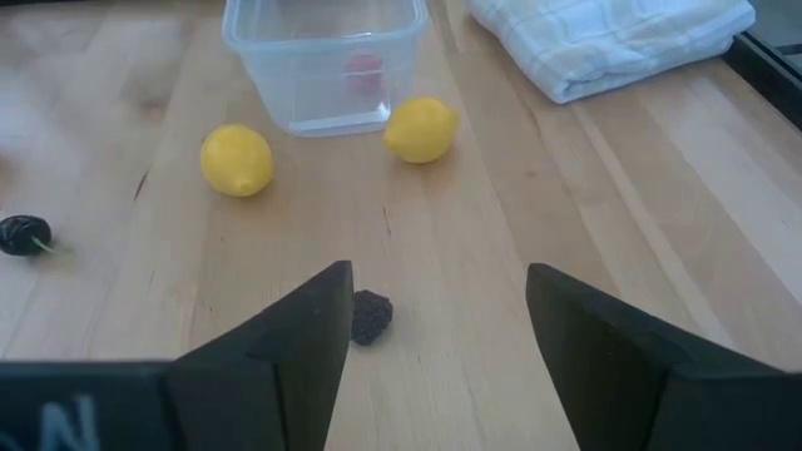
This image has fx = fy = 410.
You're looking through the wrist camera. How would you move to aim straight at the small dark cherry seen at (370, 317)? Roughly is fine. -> Left by 27 mm and down by 61 mm
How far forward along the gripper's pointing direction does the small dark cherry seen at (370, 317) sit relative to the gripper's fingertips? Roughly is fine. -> 82 mm
